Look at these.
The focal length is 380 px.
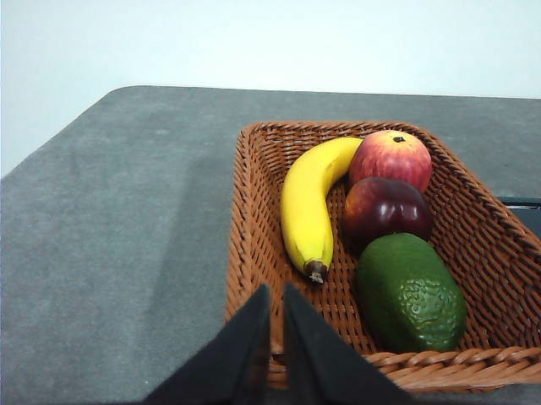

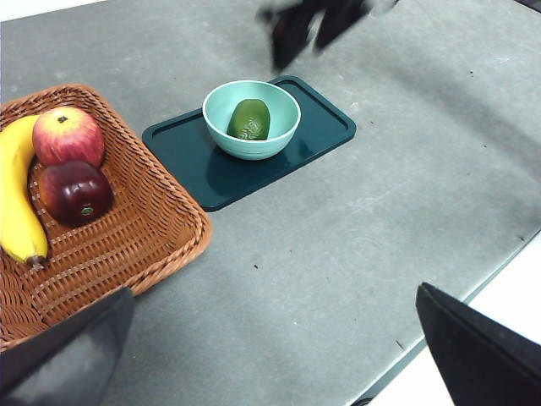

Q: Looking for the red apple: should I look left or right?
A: Left
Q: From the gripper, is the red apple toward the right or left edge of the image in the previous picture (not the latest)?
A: Right
